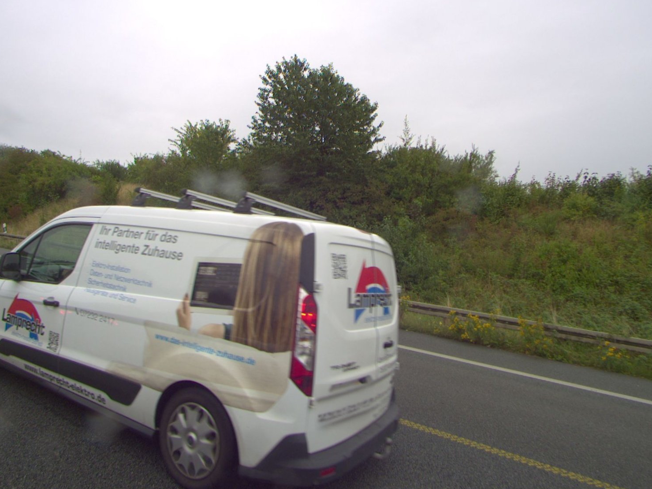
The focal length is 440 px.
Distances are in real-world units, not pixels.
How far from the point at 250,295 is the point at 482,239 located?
1782 cm

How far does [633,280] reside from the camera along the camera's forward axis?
1517 centimetres

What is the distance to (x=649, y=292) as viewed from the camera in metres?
14.5

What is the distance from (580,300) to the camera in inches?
567

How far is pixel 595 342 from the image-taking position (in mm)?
10539

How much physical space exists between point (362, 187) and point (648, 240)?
11624 mm

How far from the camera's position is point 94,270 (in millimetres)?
3303

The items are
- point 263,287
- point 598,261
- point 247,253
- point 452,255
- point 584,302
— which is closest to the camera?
point 263,287

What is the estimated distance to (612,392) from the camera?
295 inches

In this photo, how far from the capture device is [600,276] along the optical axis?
15.2 m

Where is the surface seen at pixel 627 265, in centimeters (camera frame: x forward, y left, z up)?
(1583, -1051, -74)

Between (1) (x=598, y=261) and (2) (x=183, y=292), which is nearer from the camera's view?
(2) (x=183, y=292)

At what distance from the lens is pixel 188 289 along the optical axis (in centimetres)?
282

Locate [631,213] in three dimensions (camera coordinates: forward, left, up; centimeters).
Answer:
(1832, -1227, 118)

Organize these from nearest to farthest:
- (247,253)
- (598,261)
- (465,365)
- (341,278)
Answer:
(341,278) < (247,253) < (465,365) < (598,261)

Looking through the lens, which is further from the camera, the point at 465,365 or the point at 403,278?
the point at 465,365

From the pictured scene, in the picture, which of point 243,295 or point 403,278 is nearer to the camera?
point 243,295

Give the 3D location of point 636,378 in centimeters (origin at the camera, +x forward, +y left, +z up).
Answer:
(928, -641, -268)

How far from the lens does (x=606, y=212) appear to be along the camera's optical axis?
18962mm

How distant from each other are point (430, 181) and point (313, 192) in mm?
5793

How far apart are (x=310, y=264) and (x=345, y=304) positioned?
295 mm

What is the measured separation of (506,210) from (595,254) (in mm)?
4984

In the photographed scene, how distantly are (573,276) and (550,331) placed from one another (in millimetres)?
5029
